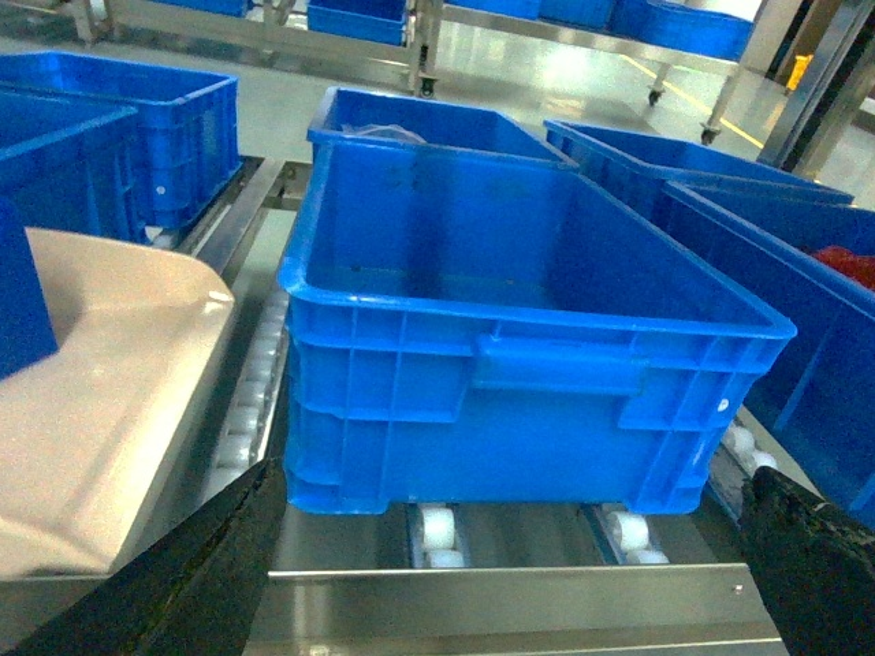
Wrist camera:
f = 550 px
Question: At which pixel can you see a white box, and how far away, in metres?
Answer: I don't see a white box.

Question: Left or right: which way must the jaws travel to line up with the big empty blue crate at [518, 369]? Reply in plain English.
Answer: Right, as far as I can tell.

